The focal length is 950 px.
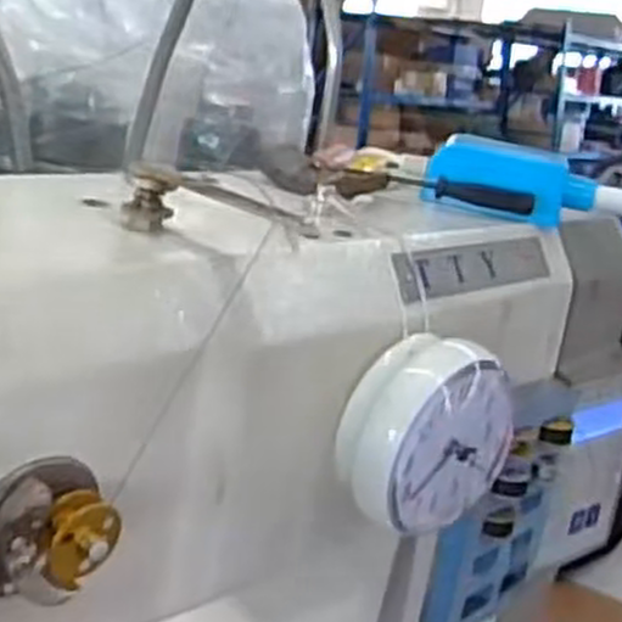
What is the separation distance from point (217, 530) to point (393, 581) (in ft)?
0.409

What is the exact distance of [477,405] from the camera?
1.199 ft

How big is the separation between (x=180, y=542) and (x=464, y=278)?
0.153 m

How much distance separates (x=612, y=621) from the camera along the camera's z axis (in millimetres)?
918

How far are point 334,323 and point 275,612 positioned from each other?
130mm

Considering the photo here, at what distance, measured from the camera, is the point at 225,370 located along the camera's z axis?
312 millimetres

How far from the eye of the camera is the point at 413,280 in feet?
1.224

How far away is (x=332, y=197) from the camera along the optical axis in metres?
0.392

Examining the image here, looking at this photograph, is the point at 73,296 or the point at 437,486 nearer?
the point at 73,296

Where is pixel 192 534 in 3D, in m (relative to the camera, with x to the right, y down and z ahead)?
(-0.036, 0.071, 0.331)

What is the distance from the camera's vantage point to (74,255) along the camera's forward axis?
0.291 meters

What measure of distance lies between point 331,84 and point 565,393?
8.37 inches

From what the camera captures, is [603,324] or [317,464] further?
[603,324]

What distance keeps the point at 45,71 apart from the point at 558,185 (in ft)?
0.781

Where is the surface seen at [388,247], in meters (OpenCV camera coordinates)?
(0.031, -0.025, 0.369)

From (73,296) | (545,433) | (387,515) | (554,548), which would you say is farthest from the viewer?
(554,548)

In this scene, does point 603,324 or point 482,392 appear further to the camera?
point 603,324

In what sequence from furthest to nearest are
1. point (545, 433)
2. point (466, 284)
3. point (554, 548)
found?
point (554, 548), point (545, 433), point (466, 284)

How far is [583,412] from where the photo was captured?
0.485 m

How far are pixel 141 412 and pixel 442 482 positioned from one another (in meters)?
0.135

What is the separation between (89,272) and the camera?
0.284 metres

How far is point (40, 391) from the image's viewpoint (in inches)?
10.83

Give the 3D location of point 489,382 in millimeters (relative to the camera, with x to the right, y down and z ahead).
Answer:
(69, 27, 367)
